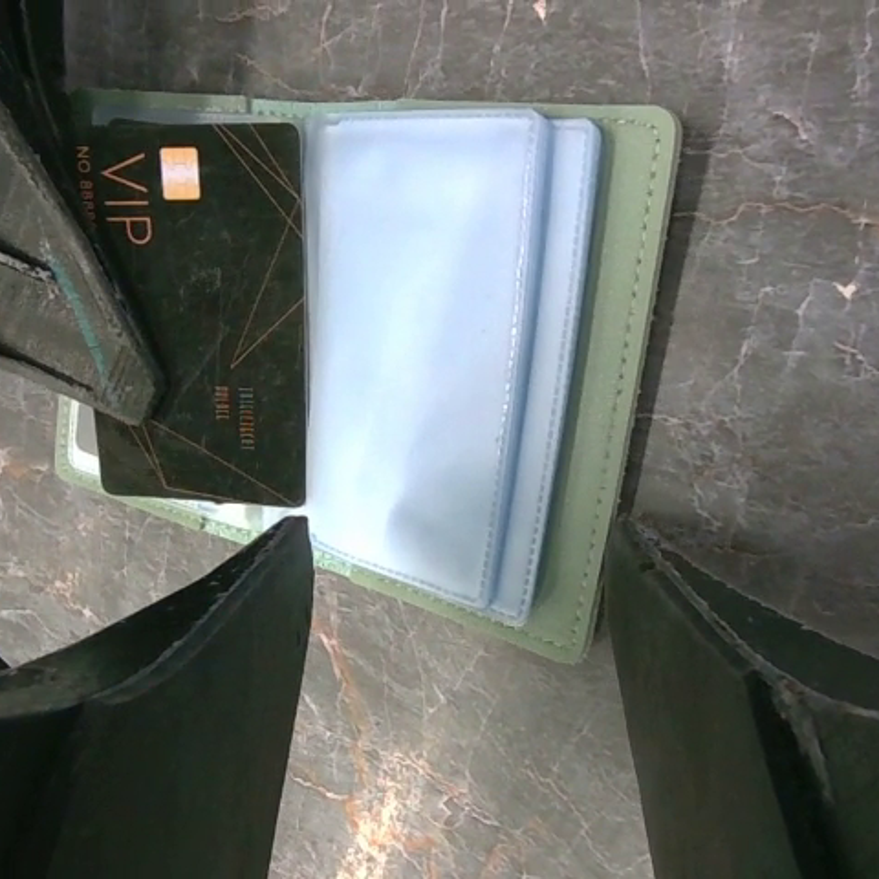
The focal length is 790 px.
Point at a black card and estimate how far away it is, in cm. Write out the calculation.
Position in the image: (193, 202)
Endpoints: (189, 125), (200, 498)
Size in pixels = sqrt((200 - 189)^2 + (498 - 125)^2) = 373 px
Actual size: about 8.4 cm
Depth = focal length * actual size / size in pixels = 790 * 8.4 / 373 = 17.8 cm
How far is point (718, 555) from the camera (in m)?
0.145
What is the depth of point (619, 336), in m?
0.148
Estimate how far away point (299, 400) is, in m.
0.177
